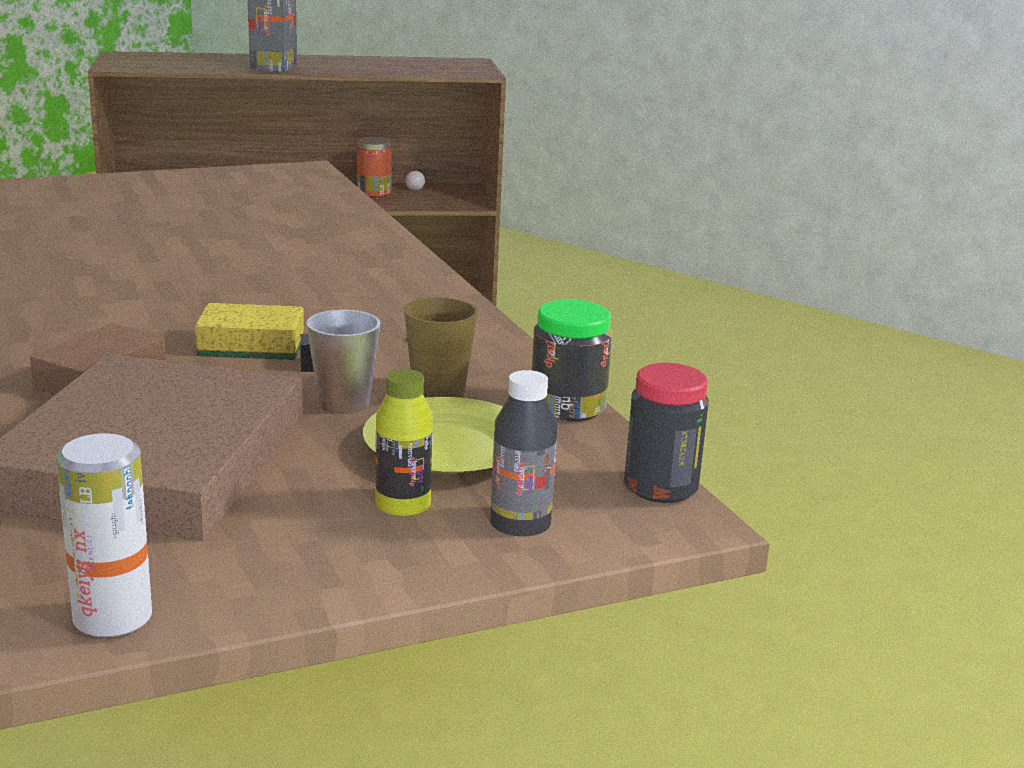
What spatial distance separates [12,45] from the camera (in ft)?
15.268

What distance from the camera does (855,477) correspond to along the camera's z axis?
2.994m

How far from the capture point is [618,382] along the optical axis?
3431 millimetres

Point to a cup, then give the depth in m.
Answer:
(441, 343), 1.249 m

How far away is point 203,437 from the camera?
1099mm

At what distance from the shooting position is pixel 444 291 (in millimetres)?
1581

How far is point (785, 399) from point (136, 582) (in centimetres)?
266.1

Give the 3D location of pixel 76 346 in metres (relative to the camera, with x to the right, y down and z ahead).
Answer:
(-0.424, -0.036, 1.288)

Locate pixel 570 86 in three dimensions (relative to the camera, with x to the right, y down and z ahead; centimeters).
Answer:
(19.0, -96.8, 431.1)

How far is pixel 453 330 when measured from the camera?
1.245 meters

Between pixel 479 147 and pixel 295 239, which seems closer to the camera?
pixel 295 239

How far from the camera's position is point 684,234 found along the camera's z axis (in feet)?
13.859

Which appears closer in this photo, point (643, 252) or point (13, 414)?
point (13, 414)

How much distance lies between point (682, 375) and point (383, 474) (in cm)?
26.1

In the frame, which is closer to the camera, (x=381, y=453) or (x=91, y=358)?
(x=381, y=453)

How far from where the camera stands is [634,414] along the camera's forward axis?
1.103 meters

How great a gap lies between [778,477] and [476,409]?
1855mm

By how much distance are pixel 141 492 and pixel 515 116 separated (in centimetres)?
373.0
